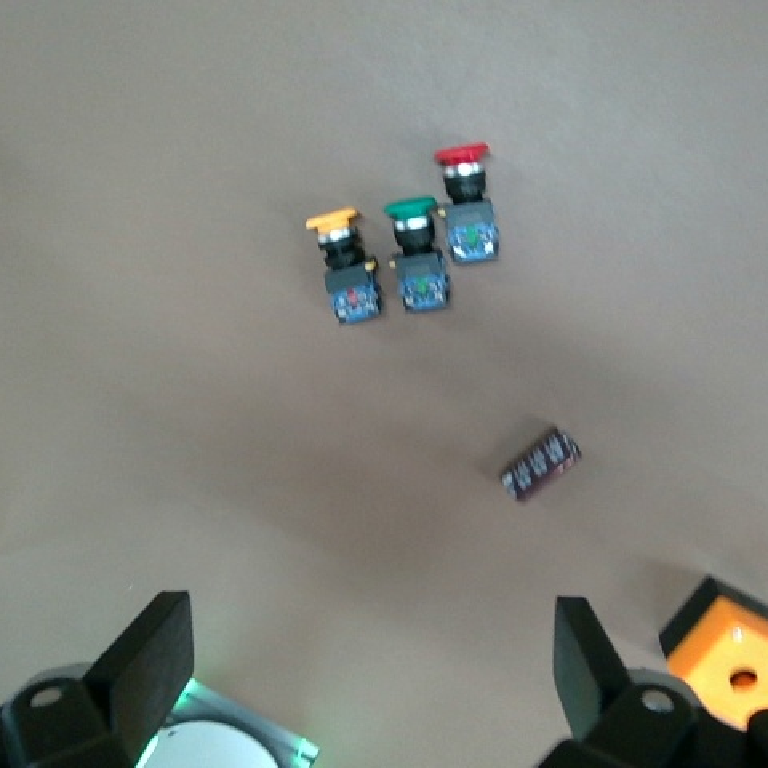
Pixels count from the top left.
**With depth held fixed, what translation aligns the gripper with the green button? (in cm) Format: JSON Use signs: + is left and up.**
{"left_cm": -1.1, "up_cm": 11.8}

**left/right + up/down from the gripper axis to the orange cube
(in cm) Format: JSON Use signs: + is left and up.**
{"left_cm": -25.6, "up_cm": -18.1}

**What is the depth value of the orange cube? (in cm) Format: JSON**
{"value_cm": 46.9}

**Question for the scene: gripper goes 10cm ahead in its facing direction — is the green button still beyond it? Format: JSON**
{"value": true}

